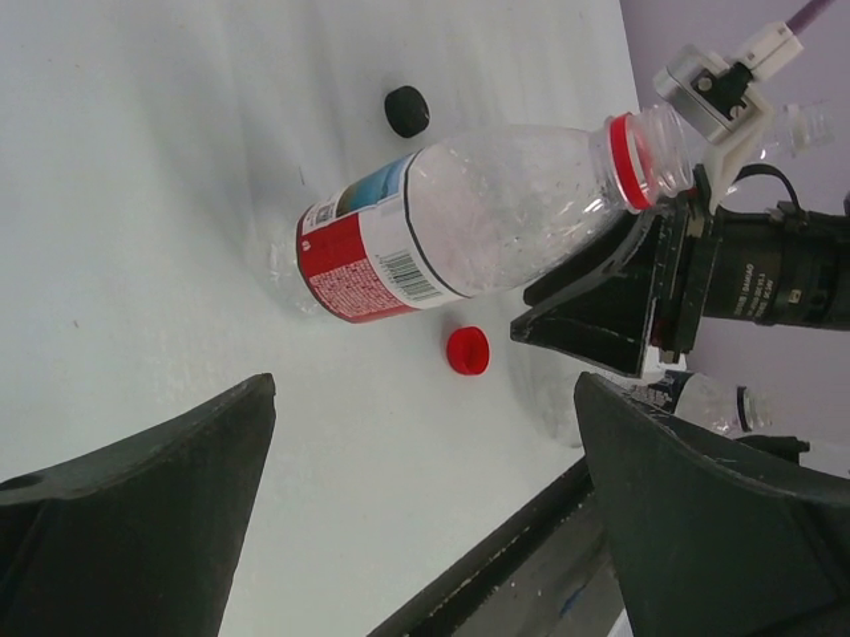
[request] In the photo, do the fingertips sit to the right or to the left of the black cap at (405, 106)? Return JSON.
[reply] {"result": "right"}
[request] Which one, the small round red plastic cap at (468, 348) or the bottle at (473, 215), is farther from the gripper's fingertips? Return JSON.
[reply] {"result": "small round red plastic cap"}
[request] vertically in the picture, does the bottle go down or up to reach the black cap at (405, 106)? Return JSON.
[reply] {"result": "up"}
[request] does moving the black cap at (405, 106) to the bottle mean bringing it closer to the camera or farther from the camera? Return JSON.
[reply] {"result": "closer"}
